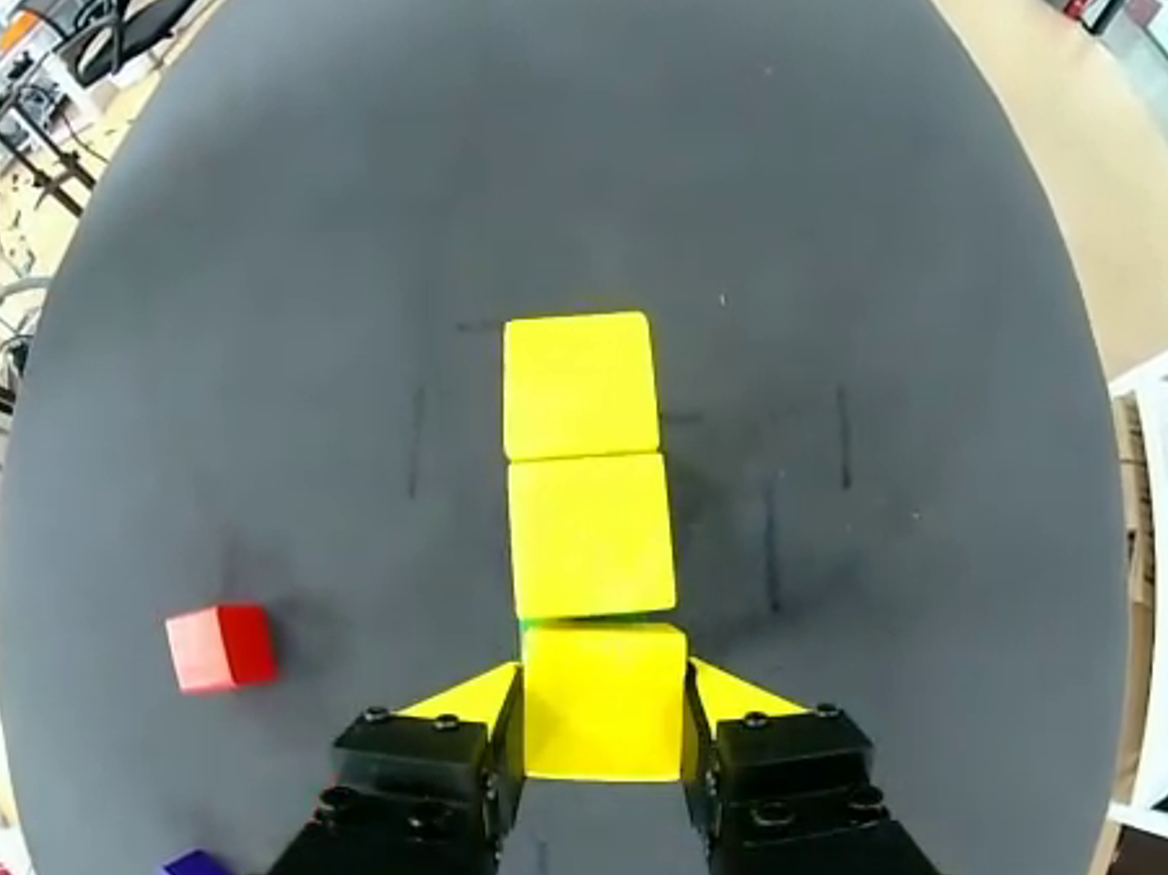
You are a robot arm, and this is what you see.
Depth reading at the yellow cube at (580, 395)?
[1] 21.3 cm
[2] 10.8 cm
2
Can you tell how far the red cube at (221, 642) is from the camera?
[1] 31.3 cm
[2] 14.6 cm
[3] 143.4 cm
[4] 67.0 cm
2
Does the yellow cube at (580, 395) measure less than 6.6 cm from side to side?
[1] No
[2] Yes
2
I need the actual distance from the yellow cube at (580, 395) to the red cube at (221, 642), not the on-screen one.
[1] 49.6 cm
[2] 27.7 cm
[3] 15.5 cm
3
